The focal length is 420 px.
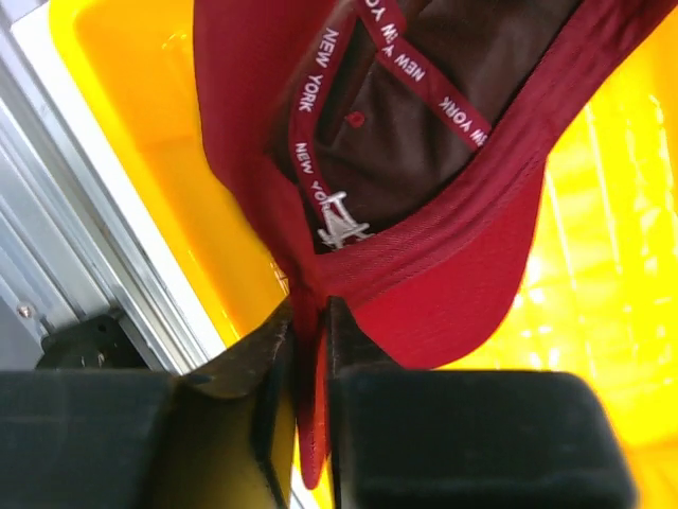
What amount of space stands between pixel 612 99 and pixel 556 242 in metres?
0.074

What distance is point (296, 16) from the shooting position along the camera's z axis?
0.163m

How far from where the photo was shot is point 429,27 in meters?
0.168

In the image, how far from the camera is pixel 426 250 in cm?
19.3

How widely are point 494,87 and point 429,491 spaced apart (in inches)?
7.25

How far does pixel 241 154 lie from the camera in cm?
17.9

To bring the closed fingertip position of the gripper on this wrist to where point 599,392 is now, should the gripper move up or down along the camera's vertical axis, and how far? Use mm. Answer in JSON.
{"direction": "down", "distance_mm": 67}

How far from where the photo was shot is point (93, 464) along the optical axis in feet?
0.099

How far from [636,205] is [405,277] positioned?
5.13 inches

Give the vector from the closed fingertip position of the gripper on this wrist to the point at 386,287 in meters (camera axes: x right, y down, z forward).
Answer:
(0.031, -0.003, 0.048)

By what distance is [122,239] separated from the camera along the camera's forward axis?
262 mm

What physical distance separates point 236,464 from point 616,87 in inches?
9.07

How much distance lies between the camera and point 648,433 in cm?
26.5

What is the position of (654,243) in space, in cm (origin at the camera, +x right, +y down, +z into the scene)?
(17.3, -0.8, 22.0)

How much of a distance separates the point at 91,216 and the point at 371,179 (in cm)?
18.2

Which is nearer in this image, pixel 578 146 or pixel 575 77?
pixel 575 77

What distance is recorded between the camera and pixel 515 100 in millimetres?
180

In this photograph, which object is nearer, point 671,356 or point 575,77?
point 575,77

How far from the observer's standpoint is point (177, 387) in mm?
39

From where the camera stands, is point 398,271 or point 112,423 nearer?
point 112,423

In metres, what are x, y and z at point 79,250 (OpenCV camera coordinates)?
(-0.162, -0.005, 0.267)

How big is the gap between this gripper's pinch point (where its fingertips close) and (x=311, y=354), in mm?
31

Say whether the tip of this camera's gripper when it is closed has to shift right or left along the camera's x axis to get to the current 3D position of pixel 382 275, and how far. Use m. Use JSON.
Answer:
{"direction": "right", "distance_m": 0.029}

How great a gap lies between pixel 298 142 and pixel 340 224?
0.131 feet

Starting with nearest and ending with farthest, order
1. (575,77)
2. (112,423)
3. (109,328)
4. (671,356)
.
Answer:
(112,423)
(575,77)
(671,356)
(109,328)

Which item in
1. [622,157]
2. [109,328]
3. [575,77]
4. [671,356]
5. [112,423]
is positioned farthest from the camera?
[109,328]

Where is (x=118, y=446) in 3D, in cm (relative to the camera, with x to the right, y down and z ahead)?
(-1.7, 1.5, 3.2)
